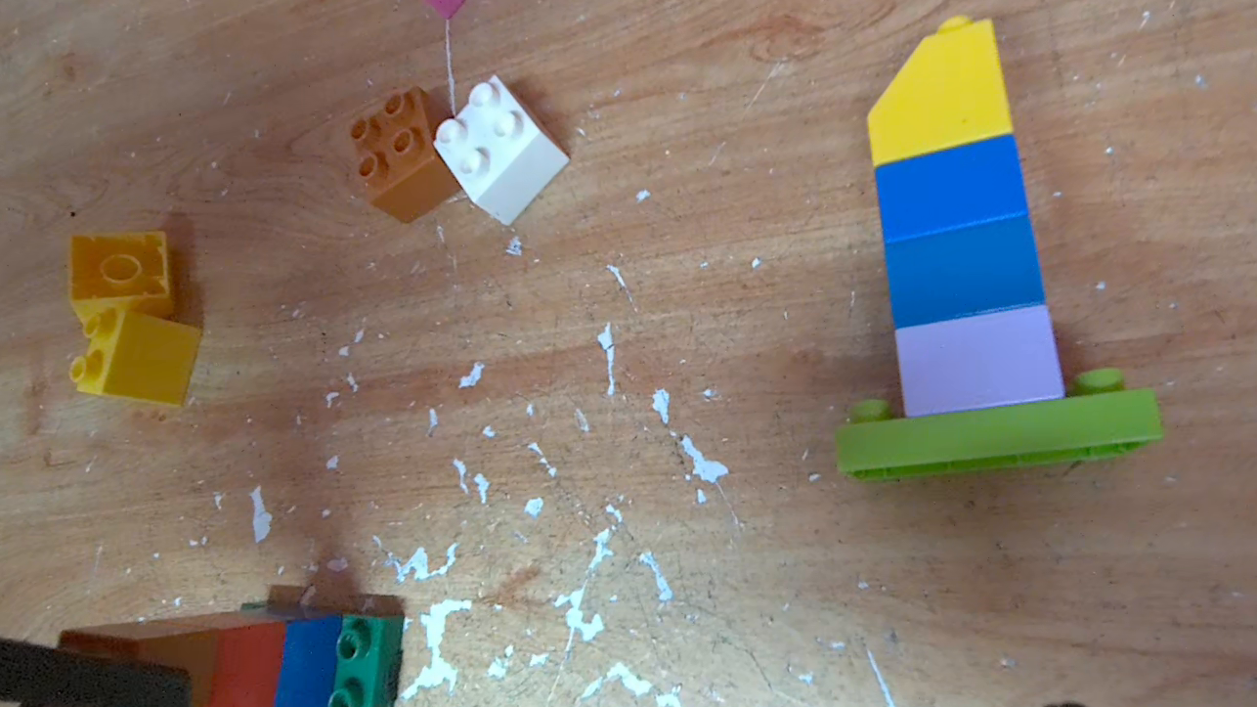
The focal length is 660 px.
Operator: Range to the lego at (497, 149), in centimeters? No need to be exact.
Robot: ~22 centimeters
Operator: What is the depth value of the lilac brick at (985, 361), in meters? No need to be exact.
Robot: ~0.14 meters
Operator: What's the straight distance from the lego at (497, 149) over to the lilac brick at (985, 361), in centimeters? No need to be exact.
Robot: ~17 centimeters
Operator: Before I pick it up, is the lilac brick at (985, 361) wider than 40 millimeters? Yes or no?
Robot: no
